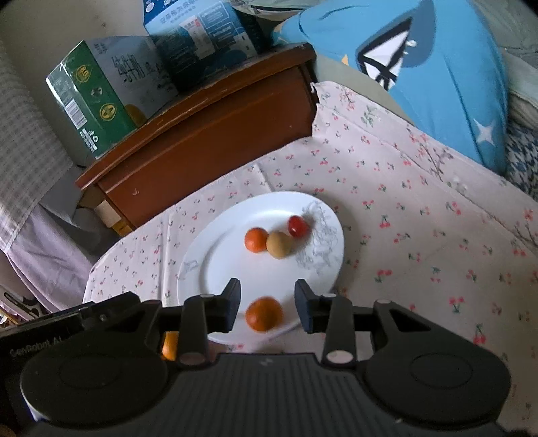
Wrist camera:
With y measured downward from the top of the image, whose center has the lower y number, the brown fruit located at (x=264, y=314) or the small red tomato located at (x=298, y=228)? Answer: The small red tomato
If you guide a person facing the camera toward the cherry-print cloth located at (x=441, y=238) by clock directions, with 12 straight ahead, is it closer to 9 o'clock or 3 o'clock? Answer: 9 o'clock
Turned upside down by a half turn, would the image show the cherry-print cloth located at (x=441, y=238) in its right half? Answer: No
